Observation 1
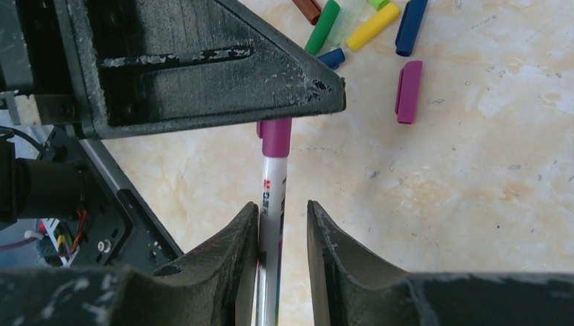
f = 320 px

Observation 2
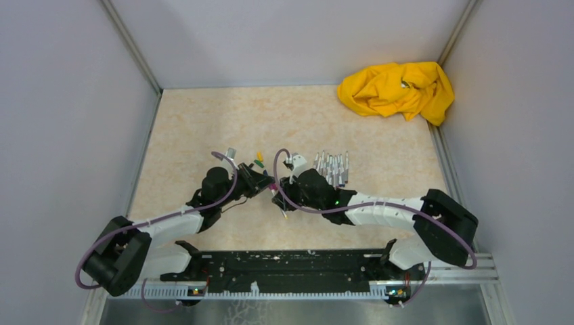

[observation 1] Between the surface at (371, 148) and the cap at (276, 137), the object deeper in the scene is the surface at (371, 148).
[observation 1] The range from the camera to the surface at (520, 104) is 18.8 centimetres.
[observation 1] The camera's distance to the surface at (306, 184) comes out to 24.8 centimetres.
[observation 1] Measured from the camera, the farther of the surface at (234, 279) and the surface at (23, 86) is the surface at (23, 86).
